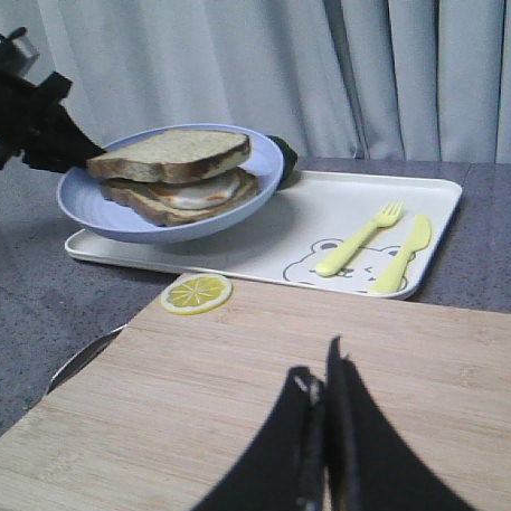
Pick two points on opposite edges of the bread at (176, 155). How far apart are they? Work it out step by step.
Physical span: about 15.1 cm
Edge pixels: (97, 155), (248, 155)
Span in the image = 248 - 97 = 151 px
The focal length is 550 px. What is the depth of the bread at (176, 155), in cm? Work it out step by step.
Depth = focal length * physical span / span in the image = 550 * 15.1 / 151 = 55.0 cm
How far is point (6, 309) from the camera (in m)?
0.495
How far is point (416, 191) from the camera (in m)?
0.643
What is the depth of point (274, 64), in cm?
74.8
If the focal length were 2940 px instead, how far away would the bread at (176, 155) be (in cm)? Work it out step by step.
Depth = focal length * physical span / span in the image = 2940 * 15.1 / 151 = 294.0 cm
